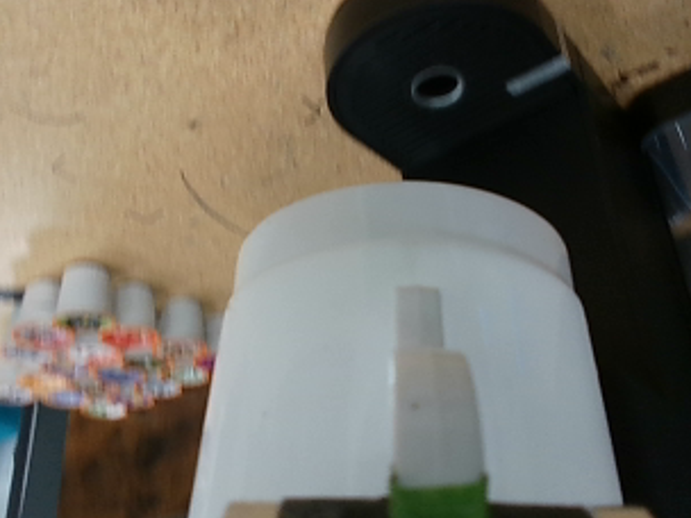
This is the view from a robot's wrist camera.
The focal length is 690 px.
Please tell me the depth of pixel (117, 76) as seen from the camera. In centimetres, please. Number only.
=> 39.1
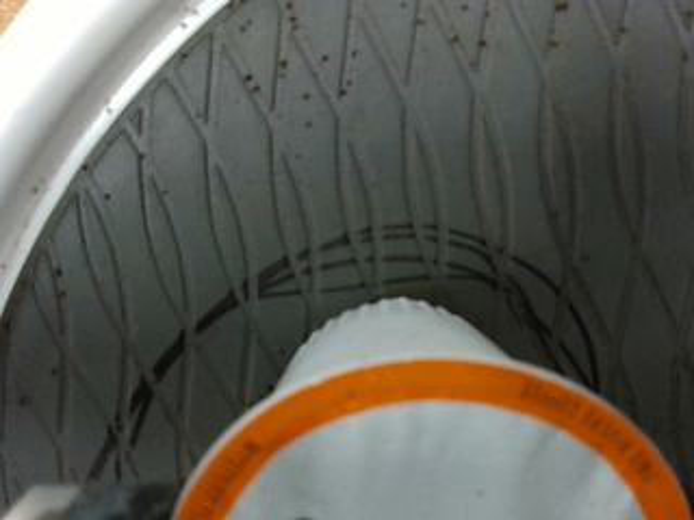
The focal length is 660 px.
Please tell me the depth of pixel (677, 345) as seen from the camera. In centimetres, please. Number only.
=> 10.2
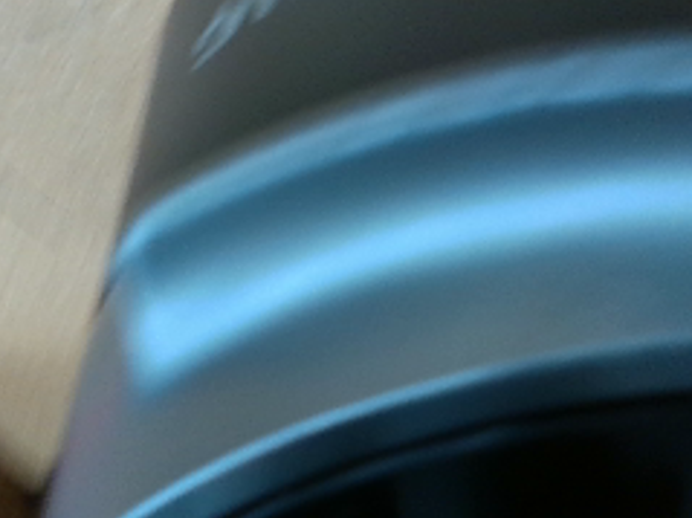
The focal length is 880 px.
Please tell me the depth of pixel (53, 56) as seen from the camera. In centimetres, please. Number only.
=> 37.7
